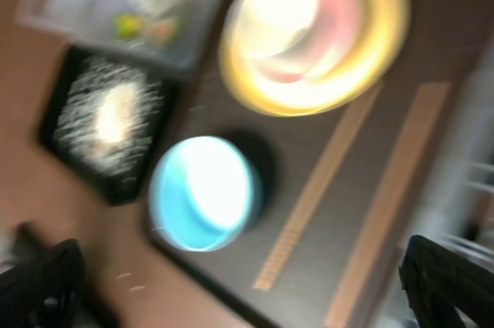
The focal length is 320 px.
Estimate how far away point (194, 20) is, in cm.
44.0
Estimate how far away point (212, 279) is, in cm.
36.8
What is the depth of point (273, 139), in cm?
35.6
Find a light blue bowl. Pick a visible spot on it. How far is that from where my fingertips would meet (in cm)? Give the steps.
Where the fingertips would meet: at (237, 266), depth ≈ 9.5 cm
Light blue bowl: at (202, 185), depth ≈ 39.4 cm
Ahead = object depth - fingertip depth = 39.4 - 9.5 = 29.9 cm
Right of the fingertips ≈ -4.3 cm
Down from the fingertips ≈ 1.1 cm
Straight-line distance = √(ahead² + right² + down²) = √(29.9² + (-4.3)² + 1.1²) = 30.2 cm
